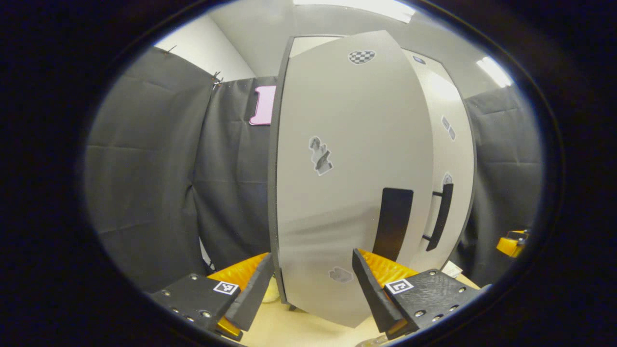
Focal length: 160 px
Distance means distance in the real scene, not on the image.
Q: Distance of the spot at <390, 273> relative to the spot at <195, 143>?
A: Between the spot at <195, 143> and the spot at <390, 273>, the distance is 108.2 centimeters.
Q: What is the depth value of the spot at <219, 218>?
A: Along the camera's viewing axis, the spot at <219, 218> is 79.4 centimeters out.
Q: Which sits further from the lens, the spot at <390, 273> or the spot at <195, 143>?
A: Of the two, the spot at <195, 143> and the spot at <390, 273>, the farther is the spot at <195, 143>.
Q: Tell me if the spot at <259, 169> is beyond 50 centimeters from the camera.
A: Yep
